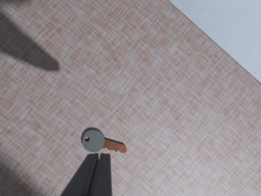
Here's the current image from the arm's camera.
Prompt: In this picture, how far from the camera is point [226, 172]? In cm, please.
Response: 20.3 centimetres, roughly.

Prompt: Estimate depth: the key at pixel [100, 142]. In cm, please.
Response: Depth: 19.1 centimetres.

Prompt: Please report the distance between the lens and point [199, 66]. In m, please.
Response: About 0.199 metres from the camera.

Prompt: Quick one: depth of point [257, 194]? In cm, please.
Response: Its depth is about 20.5 centimetres.

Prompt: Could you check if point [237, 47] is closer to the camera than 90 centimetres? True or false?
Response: true

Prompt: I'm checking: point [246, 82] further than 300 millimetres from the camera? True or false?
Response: false

